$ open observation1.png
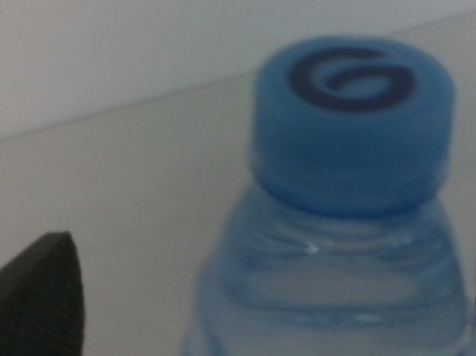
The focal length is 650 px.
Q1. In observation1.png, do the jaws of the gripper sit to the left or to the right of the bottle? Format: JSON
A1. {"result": "left"}

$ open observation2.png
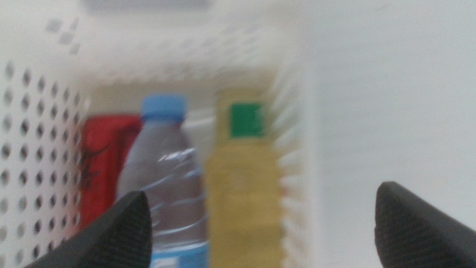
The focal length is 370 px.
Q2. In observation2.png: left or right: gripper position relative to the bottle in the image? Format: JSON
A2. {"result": "right"}

